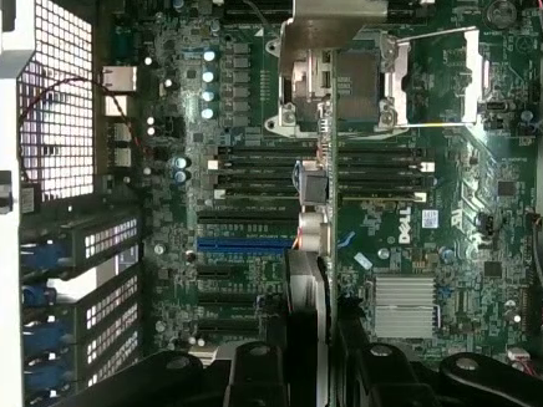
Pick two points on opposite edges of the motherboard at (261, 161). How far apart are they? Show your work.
Actual size ≈ 30.3 cm
Edges: (108, 161), (536, 161)
Size in pixels = 536 − 108 = 428 px
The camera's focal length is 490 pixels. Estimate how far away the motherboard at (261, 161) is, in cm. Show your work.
Distance = focal length × actual size ÷ size in pixels = 490 × 30.3 ÷ 428 = 34.7 cm
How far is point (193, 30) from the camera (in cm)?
35.4
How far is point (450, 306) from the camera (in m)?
0.353
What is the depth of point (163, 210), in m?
0.363
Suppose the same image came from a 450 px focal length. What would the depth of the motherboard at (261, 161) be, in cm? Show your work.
Distance = focal length × actual size ÷ size in pixels = 450 × 30.3 ÷ 428 = 31.9 cm
